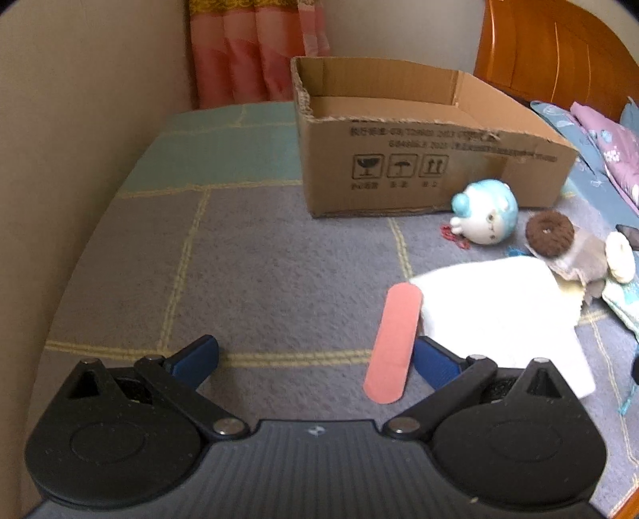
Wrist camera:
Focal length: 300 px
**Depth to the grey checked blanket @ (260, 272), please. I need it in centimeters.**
18.3 centimeters.

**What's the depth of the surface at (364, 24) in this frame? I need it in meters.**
Looks like 0.754 meters.

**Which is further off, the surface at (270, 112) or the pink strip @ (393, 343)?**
The surface at (270, 112) is more distant.

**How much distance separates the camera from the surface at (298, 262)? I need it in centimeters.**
I'd say 18.8 centimeters.

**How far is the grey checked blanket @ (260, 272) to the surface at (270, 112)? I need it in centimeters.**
Around 26.2 centimeters.

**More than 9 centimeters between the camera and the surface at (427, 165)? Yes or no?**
yes

